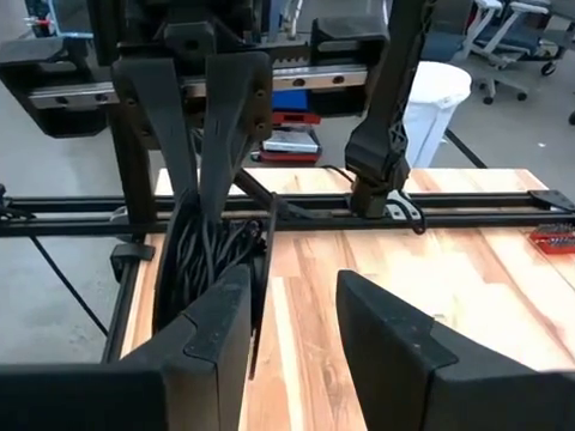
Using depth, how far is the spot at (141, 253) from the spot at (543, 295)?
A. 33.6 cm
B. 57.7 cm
B.
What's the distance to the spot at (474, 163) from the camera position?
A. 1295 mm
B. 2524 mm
B.
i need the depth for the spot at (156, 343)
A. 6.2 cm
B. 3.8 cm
A.
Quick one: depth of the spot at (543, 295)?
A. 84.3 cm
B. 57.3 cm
B.
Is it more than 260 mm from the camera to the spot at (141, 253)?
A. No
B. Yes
B.
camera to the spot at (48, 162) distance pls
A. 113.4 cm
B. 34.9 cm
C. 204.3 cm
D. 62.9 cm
C.
